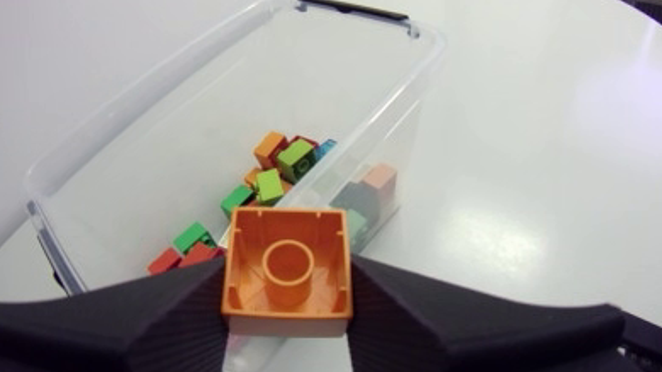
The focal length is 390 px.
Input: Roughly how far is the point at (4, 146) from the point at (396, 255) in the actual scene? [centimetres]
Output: 49.7 centimetres
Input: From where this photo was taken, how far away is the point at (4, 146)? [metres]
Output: 0.368 metres
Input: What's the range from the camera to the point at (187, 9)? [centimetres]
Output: 53.9 centimetres
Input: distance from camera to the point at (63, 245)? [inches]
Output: 7.6 inches
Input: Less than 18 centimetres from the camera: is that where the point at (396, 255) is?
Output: no
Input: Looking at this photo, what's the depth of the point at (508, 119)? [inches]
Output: 17.4 inches
